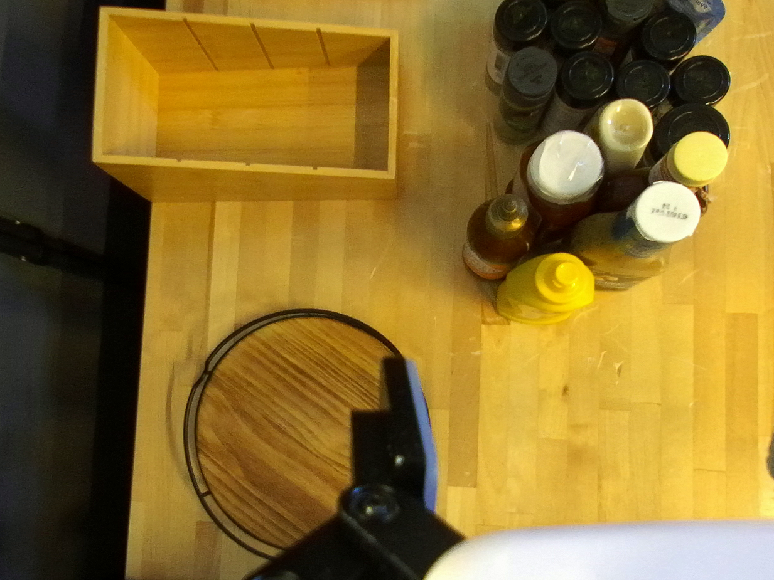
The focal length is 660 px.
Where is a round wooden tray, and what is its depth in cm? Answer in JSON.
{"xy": [291, 374], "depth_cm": 65.4}
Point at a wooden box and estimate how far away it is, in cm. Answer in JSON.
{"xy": [245, 113], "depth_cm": 70.1}
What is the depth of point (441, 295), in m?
0.67
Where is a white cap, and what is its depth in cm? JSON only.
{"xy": [564, 172], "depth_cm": 51.1}
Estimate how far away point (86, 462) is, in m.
0.88
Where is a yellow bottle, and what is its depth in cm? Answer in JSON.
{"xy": [547, 287], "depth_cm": 51.7}
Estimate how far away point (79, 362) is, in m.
0.86
